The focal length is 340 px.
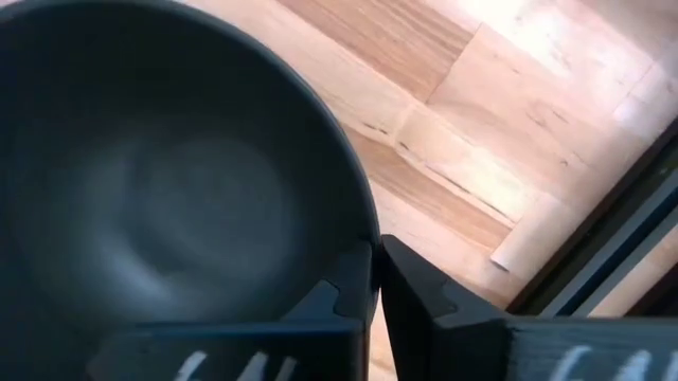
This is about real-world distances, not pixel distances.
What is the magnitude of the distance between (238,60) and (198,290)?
10.5cm

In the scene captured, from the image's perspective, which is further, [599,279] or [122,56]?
[599,279]

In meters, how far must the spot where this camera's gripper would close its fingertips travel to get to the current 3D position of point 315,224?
0.043

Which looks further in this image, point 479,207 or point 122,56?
point 479,207

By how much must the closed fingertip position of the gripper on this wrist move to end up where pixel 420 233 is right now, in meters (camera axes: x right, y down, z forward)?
(0.028, 0.003, 0.068)

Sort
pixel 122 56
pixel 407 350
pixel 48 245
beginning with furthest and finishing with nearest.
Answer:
pixel 48 245 → pixel 122 56 → pixel 407 350

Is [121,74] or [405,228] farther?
[405,228]

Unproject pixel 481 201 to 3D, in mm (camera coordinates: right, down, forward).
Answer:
(68, 5, 172)

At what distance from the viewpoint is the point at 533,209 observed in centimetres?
17.2

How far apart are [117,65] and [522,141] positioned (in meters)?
0.174

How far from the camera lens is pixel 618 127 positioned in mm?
161

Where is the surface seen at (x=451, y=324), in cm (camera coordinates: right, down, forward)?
(1.7, 2.2, 5.6)

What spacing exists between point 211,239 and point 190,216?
0.047 ft

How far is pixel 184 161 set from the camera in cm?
15.2

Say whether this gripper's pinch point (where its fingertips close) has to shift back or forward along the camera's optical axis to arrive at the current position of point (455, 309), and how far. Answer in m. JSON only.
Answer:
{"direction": "back", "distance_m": 0.047}

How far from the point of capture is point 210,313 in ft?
0.511

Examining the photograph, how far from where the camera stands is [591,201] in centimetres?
17.0

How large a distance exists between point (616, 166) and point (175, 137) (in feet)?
0.675

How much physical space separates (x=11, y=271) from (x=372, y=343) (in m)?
0.168

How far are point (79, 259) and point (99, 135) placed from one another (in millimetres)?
55

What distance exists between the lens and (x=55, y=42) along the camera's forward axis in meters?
0.113

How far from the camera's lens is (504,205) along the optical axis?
0.172 meters

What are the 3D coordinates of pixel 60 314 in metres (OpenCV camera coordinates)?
(-0.119, 0.051, 0.142)

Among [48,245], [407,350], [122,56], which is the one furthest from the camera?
[48,245]

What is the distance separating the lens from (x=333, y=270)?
7.9cm

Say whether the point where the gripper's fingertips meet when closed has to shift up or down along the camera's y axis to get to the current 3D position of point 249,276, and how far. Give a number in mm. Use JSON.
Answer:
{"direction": "down", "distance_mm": 21}

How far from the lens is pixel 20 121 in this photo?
0.127 meters
